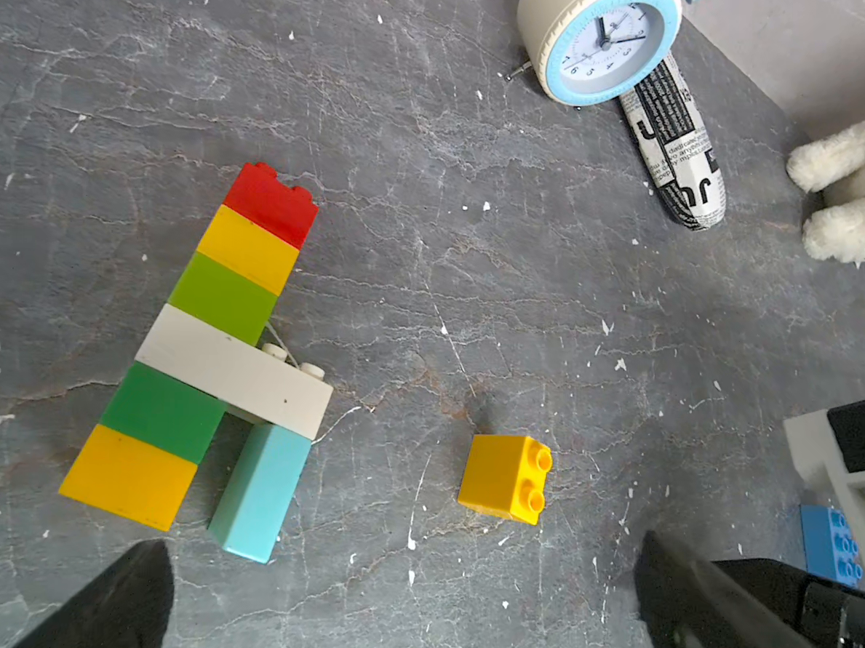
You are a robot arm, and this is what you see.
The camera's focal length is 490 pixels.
1. I need to center on the loose yellow brick. Shift left or right?
Right.
2. How much approach distance remains between the fingertips and the loose yellow brick? Roughly is fine.
About 4 inches.
